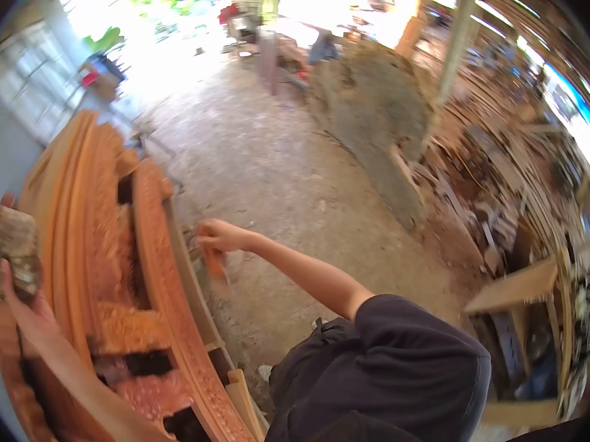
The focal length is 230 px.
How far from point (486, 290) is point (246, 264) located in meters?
2.236

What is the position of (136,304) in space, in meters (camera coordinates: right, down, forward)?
(-0.690, 0.363, 0.759)

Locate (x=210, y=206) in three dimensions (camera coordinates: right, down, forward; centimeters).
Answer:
(-78.5, -13.9, 200.2)

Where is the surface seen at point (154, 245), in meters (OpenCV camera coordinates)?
(-0.683, 0.116, 0.942)

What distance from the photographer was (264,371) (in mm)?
1300

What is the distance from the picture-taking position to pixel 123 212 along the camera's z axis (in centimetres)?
96.9

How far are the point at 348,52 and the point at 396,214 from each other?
141.0cm

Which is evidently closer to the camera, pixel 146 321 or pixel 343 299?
pixel 343 299

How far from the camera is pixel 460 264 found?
1589 mm

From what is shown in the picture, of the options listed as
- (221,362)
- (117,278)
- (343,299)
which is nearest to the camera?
(343,299)

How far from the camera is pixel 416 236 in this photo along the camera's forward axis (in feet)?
5.801

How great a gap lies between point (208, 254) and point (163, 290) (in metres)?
0.540

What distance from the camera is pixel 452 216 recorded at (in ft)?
6.233

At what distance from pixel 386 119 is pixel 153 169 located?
5.283 ft

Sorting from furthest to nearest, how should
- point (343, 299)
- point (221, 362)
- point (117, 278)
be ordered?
point (221, 362), point (117, 278), point (343, 299)

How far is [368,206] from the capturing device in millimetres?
1940

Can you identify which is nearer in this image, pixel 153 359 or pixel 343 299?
pixel 343 299

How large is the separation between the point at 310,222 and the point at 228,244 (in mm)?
1442

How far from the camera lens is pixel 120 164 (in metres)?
0.864

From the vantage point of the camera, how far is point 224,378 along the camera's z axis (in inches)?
34.67

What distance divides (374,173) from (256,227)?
1.105m

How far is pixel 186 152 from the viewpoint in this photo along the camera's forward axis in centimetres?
245.3
